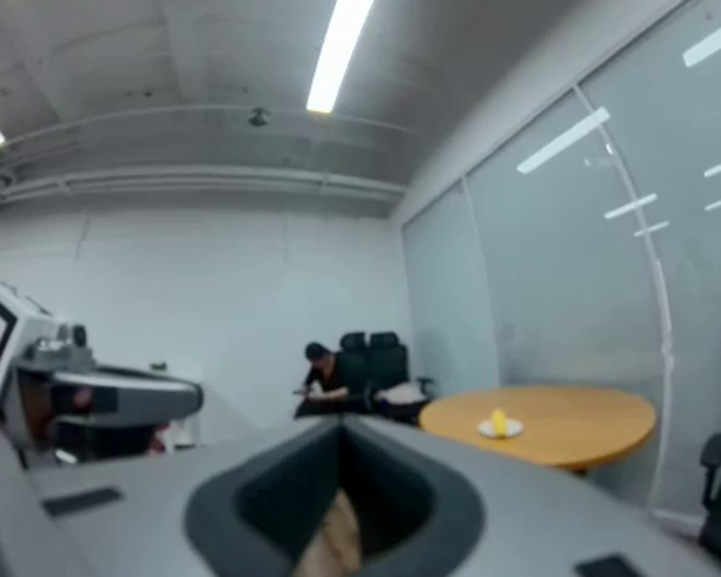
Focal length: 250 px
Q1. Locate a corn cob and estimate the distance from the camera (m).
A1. (498, 422), 0.77 meters

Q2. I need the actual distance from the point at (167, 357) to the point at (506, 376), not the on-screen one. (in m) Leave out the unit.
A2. 3.06

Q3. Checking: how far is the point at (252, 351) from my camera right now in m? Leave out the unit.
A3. 2.37

